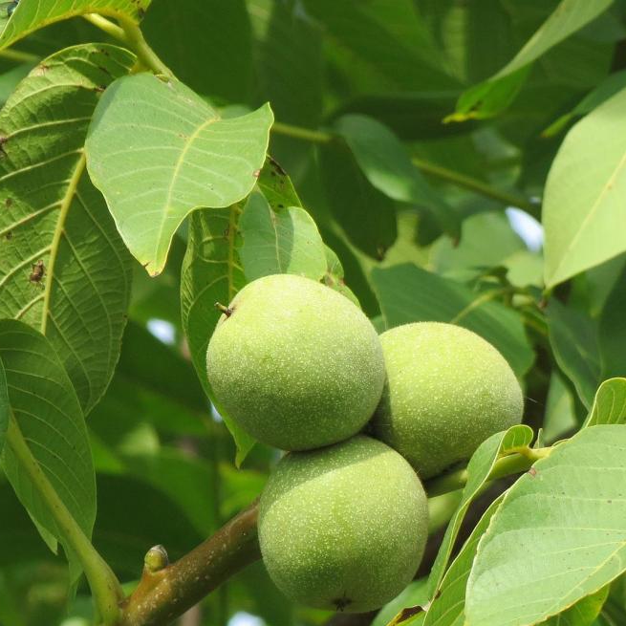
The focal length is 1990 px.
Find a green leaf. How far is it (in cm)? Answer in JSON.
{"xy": [53, 220], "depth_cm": 56.5}
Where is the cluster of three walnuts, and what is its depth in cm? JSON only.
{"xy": [323, 419], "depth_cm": 50.5}
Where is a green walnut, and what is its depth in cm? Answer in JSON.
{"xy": [295, 364], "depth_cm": 49.7}
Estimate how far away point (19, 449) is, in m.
0.52
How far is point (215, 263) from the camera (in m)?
0.55
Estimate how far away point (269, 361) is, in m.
0.50
